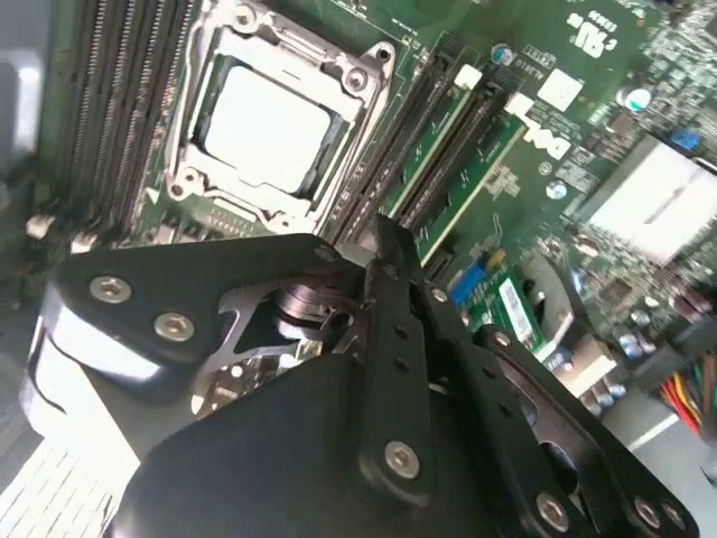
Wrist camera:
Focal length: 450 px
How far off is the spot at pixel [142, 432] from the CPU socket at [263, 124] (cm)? Around 13.8 centimeters, point to point.
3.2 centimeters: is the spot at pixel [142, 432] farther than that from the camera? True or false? true
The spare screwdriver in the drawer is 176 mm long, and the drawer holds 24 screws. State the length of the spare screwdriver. 176 mm
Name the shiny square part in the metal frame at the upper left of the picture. a computer processor (CPU)
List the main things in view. green motherboard, CPU in its socket, memory slots, black gripper, colored wires
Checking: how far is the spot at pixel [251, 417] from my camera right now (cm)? Looks like 7.0 centimeters.
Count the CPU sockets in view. one
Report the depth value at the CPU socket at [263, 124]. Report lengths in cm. It's about 17.9 centimeters away.
